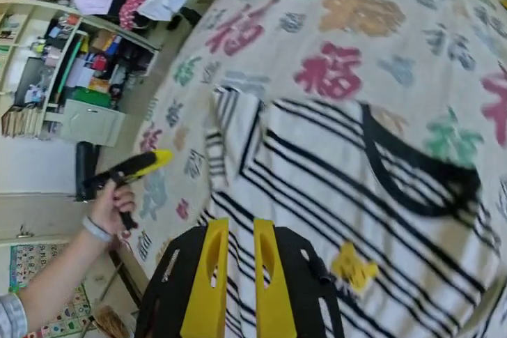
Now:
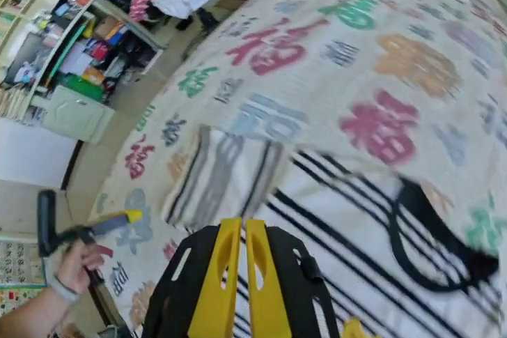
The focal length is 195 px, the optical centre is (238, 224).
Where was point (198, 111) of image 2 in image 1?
[191, 94]
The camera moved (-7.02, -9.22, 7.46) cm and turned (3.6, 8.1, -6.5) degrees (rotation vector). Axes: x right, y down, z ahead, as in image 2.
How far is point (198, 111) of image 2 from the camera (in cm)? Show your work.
Same point in image 1: (191, 94)
Lens distortion: too large to triangulate
Depth by eye ≈ 40.6 cm
